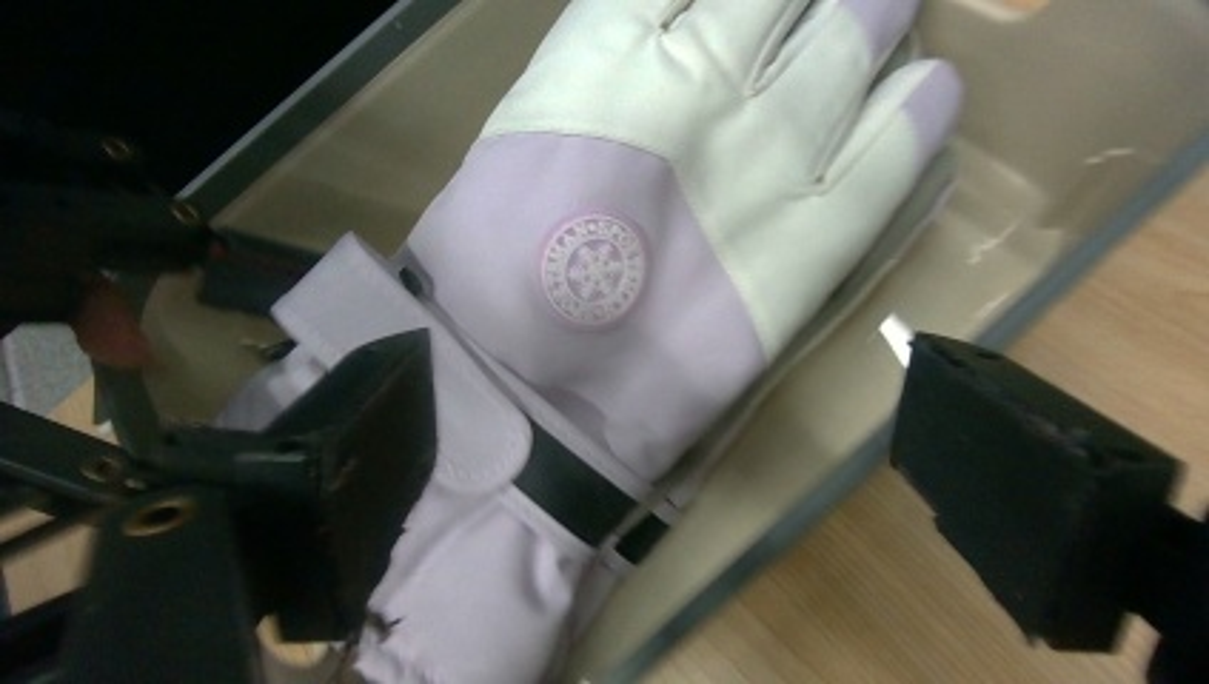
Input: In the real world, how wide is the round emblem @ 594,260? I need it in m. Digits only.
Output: 0.027
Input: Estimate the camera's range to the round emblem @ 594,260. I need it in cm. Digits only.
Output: 16.1
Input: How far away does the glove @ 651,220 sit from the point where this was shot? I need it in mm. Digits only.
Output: 165
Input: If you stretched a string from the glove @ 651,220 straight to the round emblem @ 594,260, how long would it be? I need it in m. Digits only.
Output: 0.019
